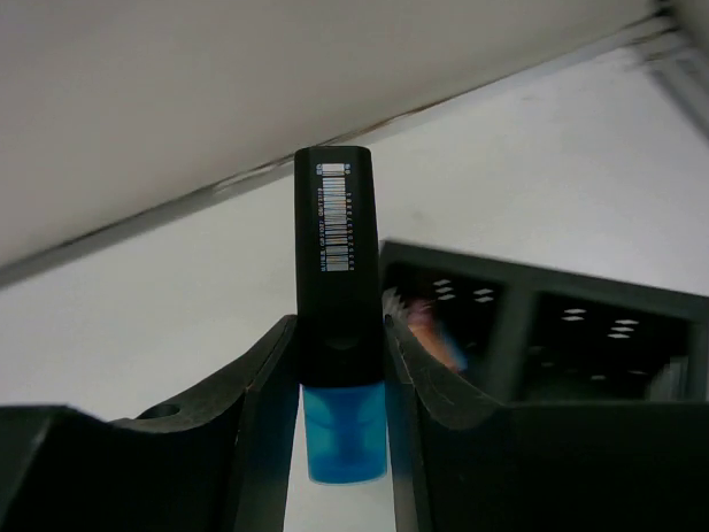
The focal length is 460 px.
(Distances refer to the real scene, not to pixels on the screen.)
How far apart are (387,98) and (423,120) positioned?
48 millimetres

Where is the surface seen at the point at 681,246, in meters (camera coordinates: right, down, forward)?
(0.263, -0.016, 0.358)

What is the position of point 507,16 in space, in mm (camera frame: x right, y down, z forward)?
(157, -256, 460)

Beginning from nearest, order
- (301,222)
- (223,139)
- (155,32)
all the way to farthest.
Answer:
(301,222), (155,32), (223,139)

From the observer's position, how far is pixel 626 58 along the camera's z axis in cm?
45.7

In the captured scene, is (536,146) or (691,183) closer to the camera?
(691,183)

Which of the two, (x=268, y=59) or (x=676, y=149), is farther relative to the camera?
(x=268, y=59)

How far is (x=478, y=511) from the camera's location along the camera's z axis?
0.04m

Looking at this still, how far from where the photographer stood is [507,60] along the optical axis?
19.81 inches

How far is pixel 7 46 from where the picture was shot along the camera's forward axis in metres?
0.40

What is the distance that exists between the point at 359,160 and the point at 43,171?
0.52 meters

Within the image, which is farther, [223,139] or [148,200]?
[148,200]

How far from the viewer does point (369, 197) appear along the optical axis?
0.14 metres

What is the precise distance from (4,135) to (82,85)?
108 millimetres

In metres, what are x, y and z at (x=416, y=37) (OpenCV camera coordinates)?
(0.064, -0.234, 0.462)

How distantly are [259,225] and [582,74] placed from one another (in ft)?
1.25

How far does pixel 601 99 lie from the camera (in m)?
0.45

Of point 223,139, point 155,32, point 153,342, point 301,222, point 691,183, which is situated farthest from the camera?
point 223,139

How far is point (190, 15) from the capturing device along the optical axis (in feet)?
1.33

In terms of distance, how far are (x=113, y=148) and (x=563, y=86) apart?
0.49 metres

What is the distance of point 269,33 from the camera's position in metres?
0.43

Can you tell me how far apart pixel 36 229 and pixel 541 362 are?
0.61 meters

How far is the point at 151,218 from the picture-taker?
57.9 centimetres
